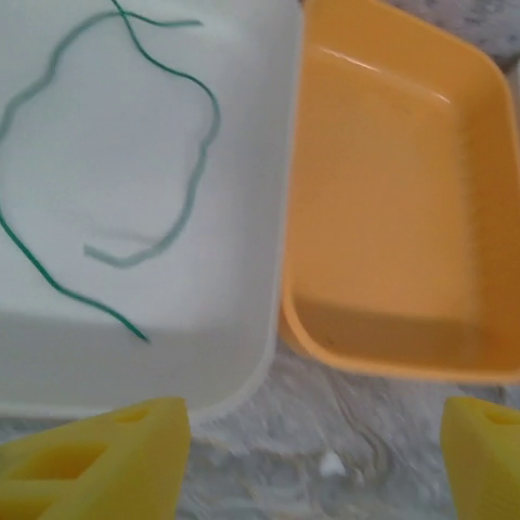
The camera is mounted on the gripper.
How far is the orange tray near (410, 281) beyond where the jaws currently end, along the gripper axis? -> 0.294 m
Camera view: the orange tray near (410, 281) left or right of the gripper? -> right
